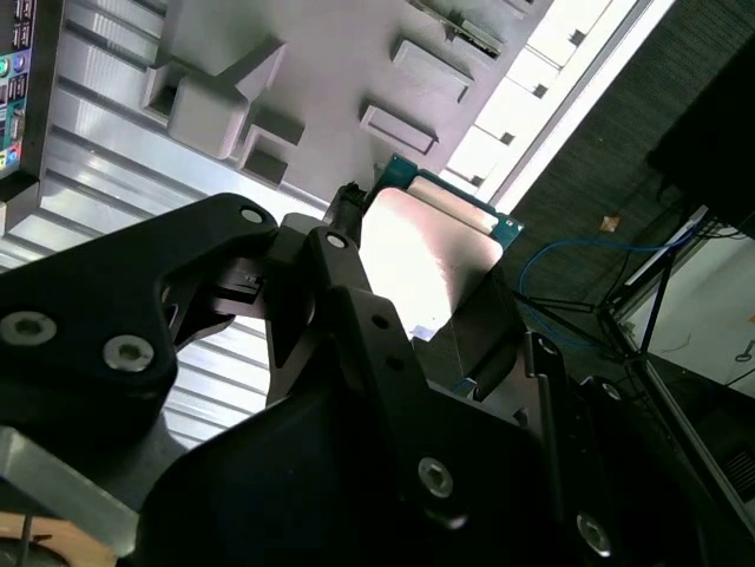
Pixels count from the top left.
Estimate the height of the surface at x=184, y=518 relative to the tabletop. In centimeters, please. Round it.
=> 32
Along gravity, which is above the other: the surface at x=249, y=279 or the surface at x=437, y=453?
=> surface at x=437, y=453
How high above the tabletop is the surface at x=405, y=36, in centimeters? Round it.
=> 0
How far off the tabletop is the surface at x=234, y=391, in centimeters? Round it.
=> 0
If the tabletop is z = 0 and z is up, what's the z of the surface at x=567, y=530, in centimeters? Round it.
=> 31
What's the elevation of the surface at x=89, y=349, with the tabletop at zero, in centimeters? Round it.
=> 30
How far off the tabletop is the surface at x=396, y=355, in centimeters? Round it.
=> 29
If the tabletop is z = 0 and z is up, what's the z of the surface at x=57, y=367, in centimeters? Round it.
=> 31
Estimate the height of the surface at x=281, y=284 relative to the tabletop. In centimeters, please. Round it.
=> 26
